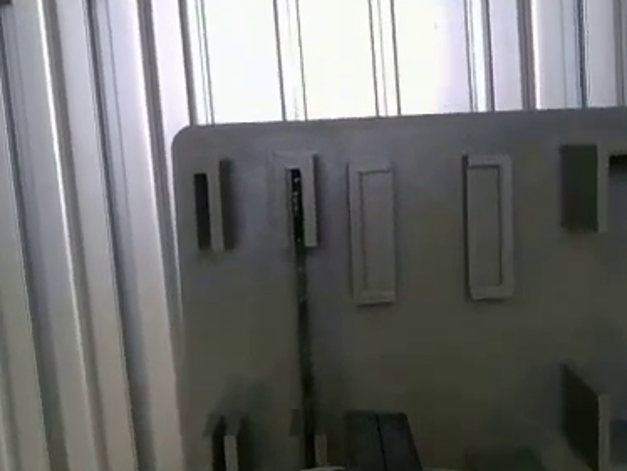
Distance from pixel (361, 193) to pixel (175, 180)?
A) 167 millimetres B) 78 millimetres C) 358 millimetres D) 36 millimetres
B
Between pixel (435, 258) and pixel (622, 431), what's the distance?
A) 254 millimetres B) 106 millimetres C) 164 millimetres
B
Report the depth value at pixel (626, 243).
A) 272 millimetres B) 184 millimetres
A
What is the direct line distance between pixel (17, 208) and pixel (626, 243)?
A) 137 millimetres B) 72 millimetres C) 260 millimetres
C
Please tell me the depth of pixel (247, 183) as seen from the camera.
A) 274 millimetres B) 459 millimetres
A
camera to pixel (175, 180) distance pls
A) 145 millimetres B) 277 millimetres
B
distance from camera to pixel (17, 208)?
A) 408 millimetres B) 287 millimetres
B
